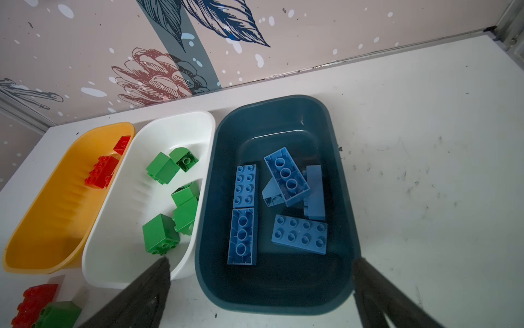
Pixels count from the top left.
Measured horizontally, which side edge of the photo is a shorter distance from the green brick at (x=161, y=236): left or right? -> left
Would you need to add to the white container at (x=115, y=258)'s x-coordinate to reach the centre's x? -> yes
If my eyes are on the green brick at (x=161, y=236) and I'm where the camera is, should I glance right or left to spot the small blue brick at (x=301, y=234)? -> right
